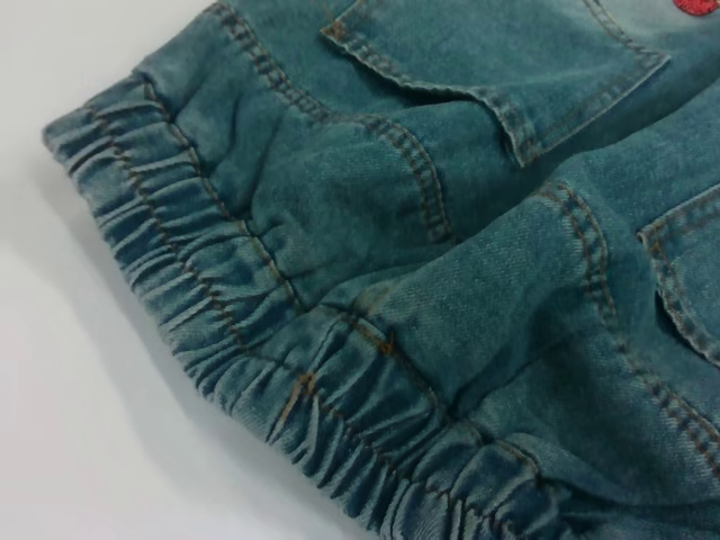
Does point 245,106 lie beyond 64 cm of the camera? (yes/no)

No.

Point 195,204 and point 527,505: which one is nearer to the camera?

Point 527,505.

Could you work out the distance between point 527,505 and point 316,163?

Approximately 13.2 cm.

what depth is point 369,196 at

Approximately 24.1 cm.

